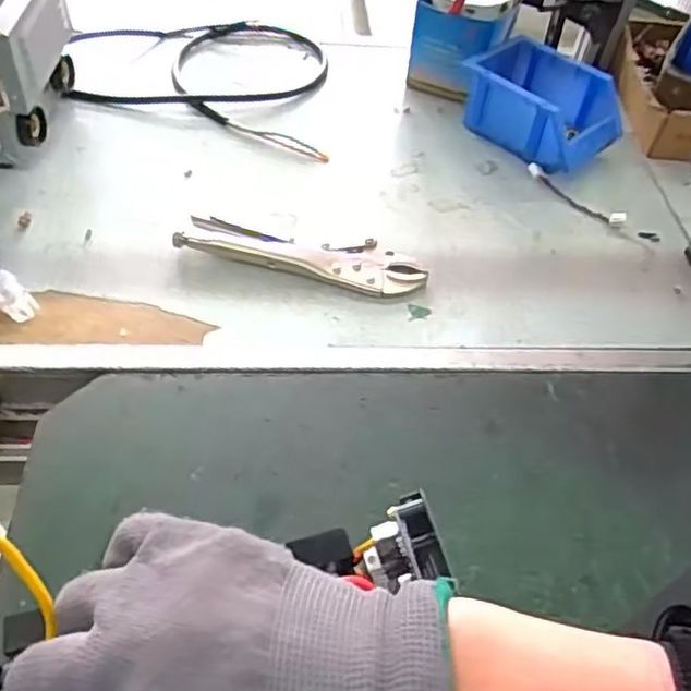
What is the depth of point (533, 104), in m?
0.703
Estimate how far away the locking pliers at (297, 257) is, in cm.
60.2
